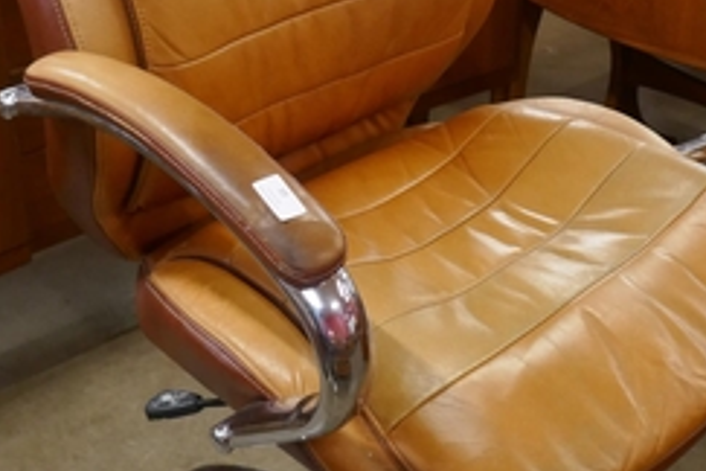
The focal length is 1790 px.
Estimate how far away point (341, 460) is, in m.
1.38
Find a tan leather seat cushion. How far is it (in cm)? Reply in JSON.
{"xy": [521, 315], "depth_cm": 149.4}
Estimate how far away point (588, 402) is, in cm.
141.7
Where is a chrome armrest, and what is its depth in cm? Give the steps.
Position in the image: (239, 207)
Edge pixels: (91, 53), (358, 393)
Span in pixels = sqrt((358 - 91)^2 + (393 - 53)^2) = 432 px
Real span ≈ 31.6 cm
Depth = focal length * real span / span in pixels = 1790 * 31.6 / 432 = 130.9 cm
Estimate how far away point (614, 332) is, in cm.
147.5
